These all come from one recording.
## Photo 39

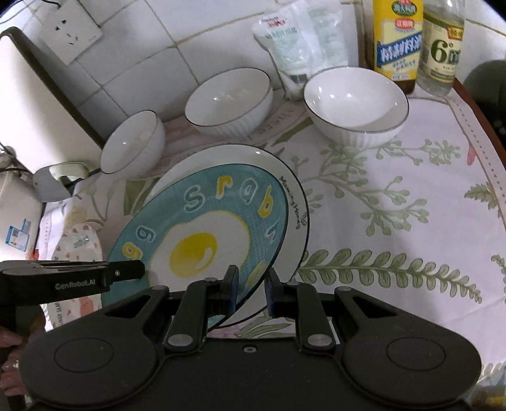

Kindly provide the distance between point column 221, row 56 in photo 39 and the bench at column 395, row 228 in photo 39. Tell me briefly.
About 12.3 inches apart.
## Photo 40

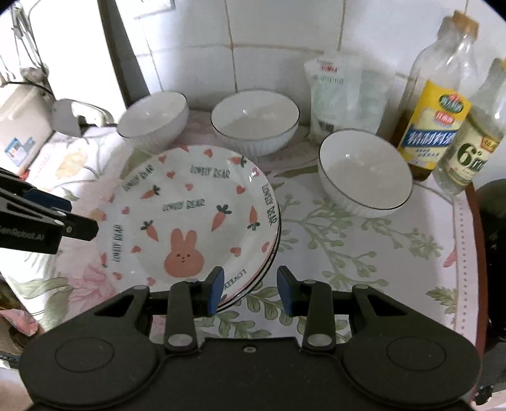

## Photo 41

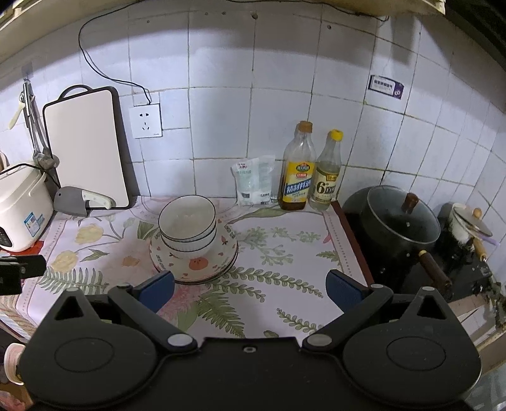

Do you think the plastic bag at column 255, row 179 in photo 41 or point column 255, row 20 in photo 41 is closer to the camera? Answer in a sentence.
Point column 255, row 20 in photo 41 is closer to the camera.
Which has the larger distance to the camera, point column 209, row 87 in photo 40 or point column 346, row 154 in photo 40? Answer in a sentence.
Point column 209, row 87 in photo 40 is more distant.
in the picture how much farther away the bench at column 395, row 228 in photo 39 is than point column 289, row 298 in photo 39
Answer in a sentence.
That's about 4.3 inches.
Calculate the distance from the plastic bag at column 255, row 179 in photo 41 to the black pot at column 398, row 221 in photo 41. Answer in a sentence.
It's about 16.0 inches.
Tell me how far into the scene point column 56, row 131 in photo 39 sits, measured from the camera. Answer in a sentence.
It's roughly 11.8 inches from the lens.
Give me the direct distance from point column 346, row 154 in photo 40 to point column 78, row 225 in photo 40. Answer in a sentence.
I get 11.6 inches.
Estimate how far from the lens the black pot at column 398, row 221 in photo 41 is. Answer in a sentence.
Its depth is about 20.8 inches.
